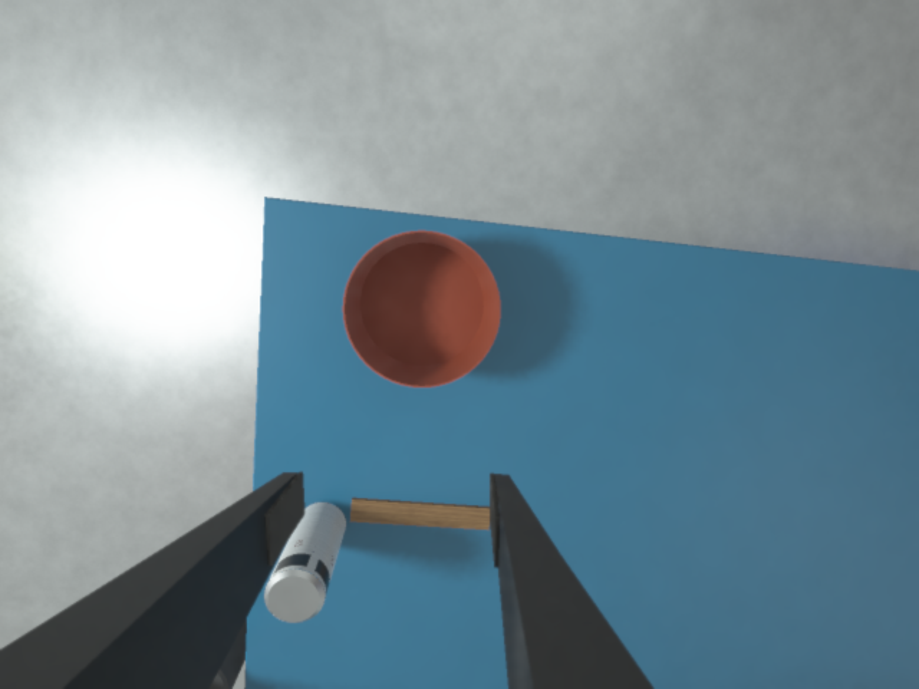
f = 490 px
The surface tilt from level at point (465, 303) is 0 degrees.
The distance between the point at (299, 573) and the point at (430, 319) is 11 inches.
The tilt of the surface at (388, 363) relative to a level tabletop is 83 degrees.
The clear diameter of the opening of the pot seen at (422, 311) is 6 inches.
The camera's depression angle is 80 degrees.
